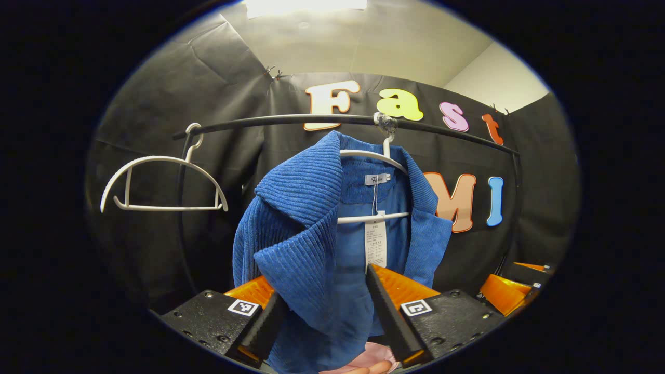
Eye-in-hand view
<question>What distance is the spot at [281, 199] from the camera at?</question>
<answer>0.10 meters</answer>
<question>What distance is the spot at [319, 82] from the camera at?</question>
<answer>0.72 meters</answer>
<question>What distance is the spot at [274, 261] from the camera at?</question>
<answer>0.08 meters</answer>
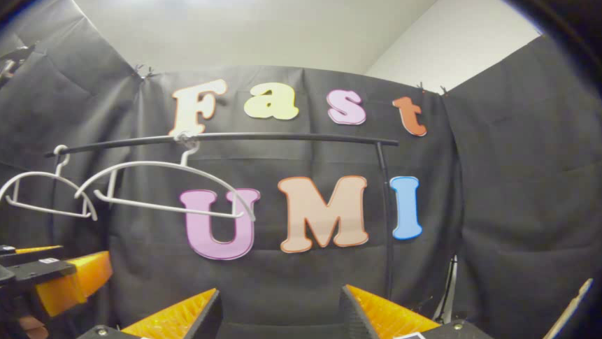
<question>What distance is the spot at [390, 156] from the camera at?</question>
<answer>0.98 meters</answer>
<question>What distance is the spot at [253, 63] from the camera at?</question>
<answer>2.03 meters</answer>
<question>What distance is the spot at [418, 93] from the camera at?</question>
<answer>1.24 meters</answer>
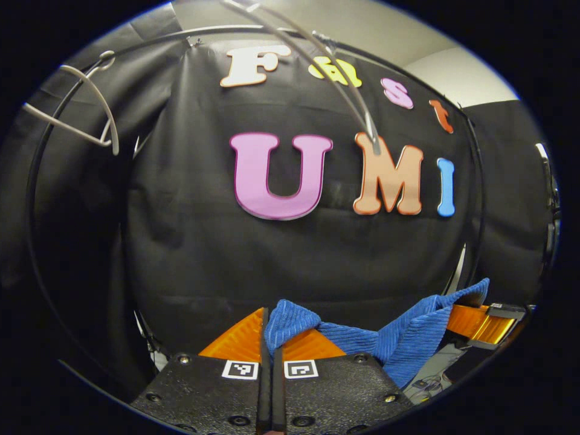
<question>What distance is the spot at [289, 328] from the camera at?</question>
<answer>0.10 meters</answer>
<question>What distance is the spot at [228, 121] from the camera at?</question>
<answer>0.52 meters</answer>
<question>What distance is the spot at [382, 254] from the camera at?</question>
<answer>0.61 meters</answer>
